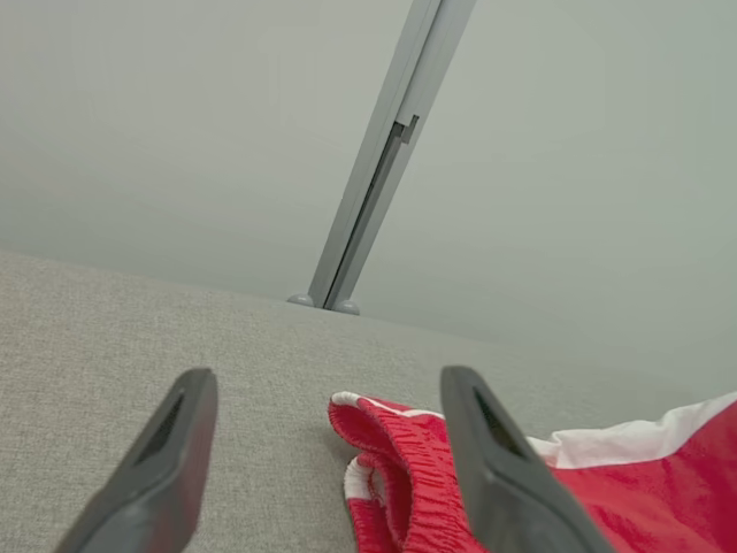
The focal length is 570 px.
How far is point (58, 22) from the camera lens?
53.3 centimetres

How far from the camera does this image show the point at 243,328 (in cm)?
38.5

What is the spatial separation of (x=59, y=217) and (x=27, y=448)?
0.464 m

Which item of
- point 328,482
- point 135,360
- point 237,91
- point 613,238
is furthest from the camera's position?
point 613,238

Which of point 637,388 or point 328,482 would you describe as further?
point 637,388

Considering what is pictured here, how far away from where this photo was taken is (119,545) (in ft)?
0.220

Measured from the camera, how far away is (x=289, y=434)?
0.293 meters

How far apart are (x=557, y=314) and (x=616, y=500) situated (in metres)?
0.657

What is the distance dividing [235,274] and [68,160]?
0.229m

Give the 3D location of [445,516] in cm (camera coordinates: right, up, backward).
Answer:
(2.8, -8.9, -20.8)

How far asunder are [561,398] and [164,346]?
0.325 m

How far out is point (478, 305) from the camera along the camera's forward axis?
0.865 m

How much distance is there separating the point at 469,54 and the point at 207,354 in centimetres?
50.6

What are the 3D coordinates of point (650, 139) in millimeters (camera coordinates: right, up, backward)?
(380, 184, -796)

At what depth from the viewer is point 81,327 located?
31.6cm

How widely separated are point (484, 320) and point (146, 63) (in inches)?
22.76

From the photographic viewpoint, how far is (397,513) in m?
0.240

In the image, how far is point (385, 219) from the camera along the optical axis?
2.479ft

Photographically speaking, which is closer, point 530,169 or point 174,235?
point 174,235

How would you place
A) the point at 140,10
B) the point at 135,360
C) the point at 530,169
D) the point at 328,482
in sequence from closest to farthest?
the point at 328,482 → the point at 135,360 → the point at 140,10 → the point at 530,169

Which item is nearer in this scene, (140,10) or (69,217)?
(140,10)

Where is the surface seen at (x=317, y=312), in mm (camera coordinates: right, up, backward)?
(-41, -29, -462)

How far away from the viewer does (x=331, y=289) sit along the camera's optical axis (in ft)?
2.563
